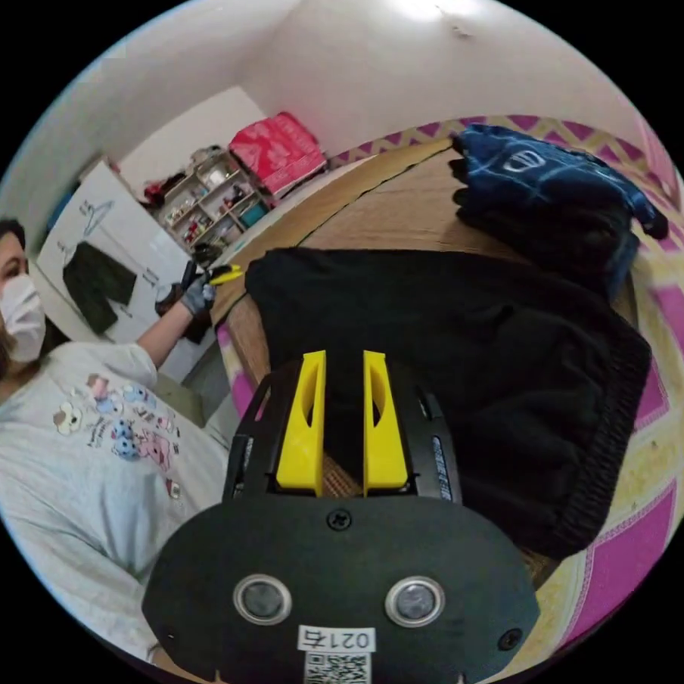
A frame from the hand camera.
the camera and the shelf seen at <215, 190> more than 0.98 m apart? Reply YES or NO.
YES
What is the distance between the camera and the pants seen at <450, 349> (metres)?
0.253 m.
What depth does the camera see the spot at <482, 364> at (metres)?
Its depth is about 0.219 m.
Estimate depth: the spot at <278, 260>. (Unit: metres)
Estimated at 0.760 m.
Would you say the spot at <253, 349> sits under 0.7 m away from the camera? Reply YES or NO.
YES
